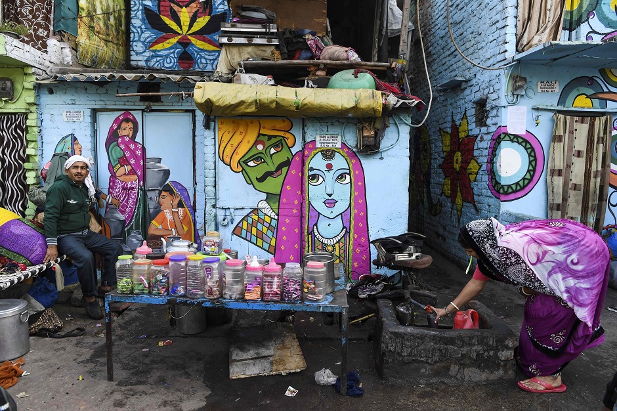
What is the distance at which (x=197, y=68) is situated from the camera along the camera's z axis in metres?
8.24

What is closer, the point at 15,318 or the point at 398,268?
the point at 15,318

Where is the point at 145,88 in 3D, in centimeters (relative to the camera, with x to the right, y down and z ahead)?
(-273, -195, 684)

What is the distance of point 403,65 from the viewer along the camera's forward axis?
6.45m

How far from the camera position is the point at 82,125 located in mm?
6801

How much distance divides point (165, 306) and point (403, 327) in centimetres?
346

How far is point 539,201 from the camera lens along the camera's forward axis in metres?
6.61

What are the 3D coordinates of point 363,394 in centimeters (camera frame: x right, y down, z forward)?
(48, 164, 354)

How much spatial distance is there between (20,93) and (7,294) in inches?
137

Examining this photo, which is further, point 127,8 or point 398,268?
point 127,8

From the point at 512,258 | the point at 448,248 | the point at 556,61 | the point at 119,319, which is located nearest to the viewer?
the point at 512,258

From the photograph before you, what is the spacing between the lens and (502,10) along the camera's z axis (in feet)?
21.0

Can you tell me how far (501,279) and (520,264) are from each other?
242 millimetres

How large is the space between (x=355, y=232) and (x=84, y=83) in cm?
506

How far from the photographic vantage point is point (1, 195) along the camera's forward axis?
667cm

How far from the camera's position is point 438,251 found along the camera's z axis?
29.3 ft

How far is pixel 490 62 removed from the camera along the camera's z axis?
6.76m

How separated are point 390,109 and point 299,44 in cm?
201

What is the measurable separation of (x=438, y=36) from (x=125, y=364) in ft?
28.0

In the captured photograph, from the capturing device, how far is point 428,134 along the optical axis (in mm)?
9586

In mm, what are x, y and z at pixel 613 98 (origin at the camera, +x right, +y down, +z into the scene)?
(4910, -1718, 6578)

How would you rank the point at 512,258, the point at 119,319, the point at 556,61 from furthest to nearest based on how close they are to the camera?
the point at 556,61 → the point at 119,319 → the point at 512,258

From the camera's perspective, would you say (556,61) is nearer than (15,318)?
No
